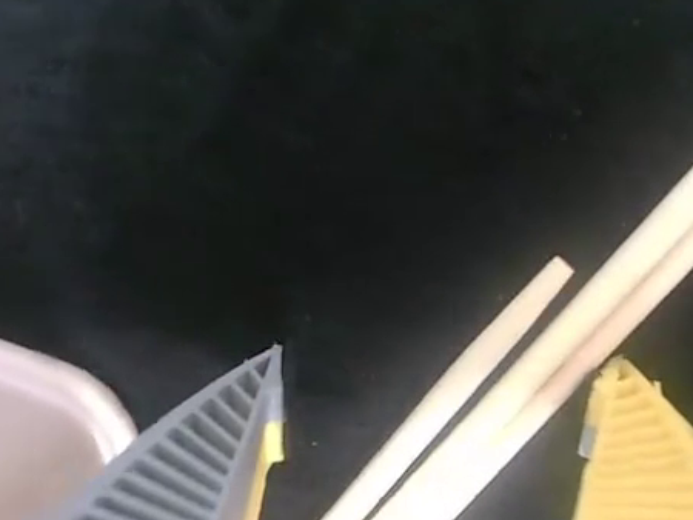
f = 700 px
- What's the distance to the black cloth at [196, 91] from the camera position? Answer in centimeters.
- around 11.7 centimeters
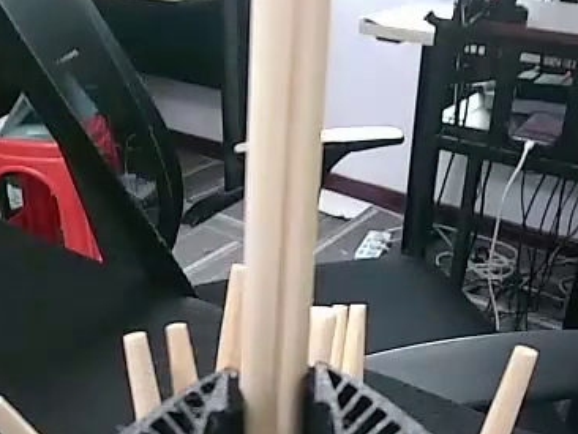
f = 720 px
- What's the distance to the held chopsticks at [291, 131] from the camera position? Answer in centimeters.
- around 11.2 centimeters
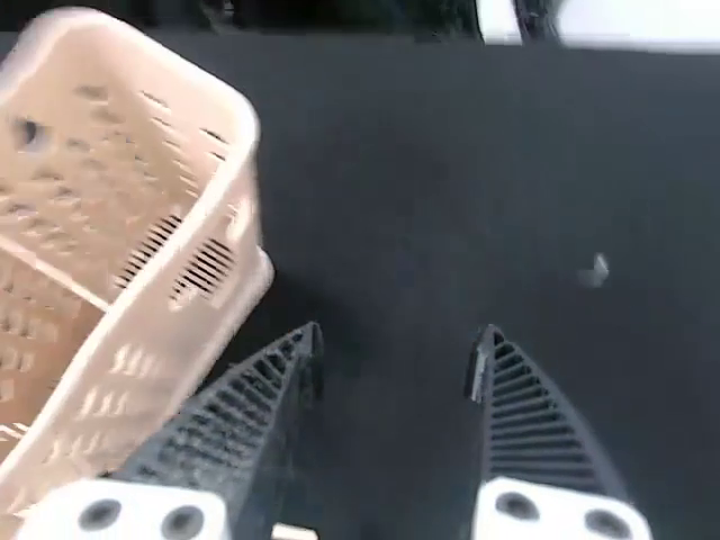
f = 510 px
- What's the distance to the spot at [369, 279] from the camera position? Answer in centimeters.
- around 29.4 centimeters
